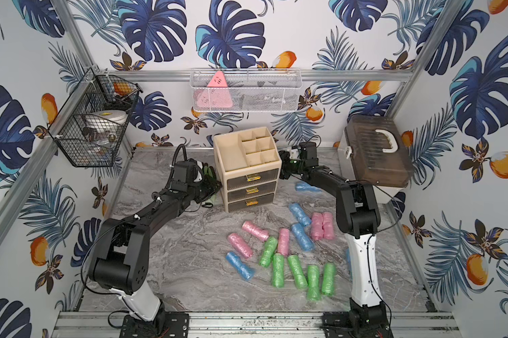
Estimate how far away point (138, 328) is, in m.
0.70
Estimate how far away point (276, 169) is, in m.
0.87
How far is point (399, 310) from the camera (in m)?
0.80
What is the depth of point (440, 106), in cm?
83.4
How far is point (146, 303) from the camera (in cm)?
60.4
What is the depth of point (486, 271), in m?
0.67
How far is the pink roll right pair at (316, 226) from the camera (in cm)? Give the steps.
Endpoints: (316, 212), (316, 240)
Real size ~ 11.1 cm
Apparent size = 240 - 212 = 28 px
Focal length ~ 250 px
Distance = focal length * real size / apparent size = 250 * 11.1 / 28 = 99.1 cm
